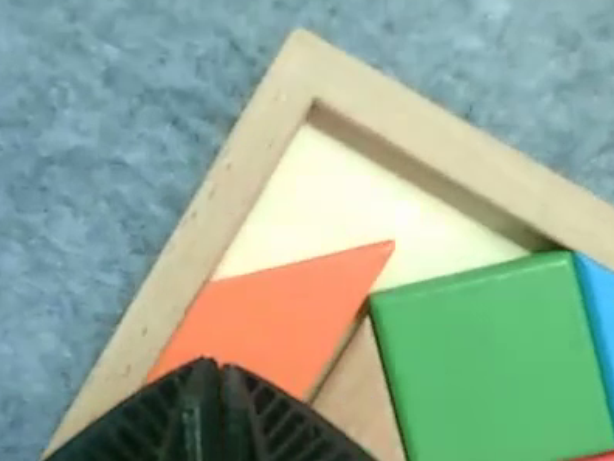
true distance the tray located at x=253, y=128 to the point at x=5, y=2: 53 millimeters.
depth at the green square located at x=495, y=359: 119 millimeters.
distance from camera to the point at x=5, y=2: 128 millimeters.
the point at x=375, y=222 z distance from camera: 128 millimeters.
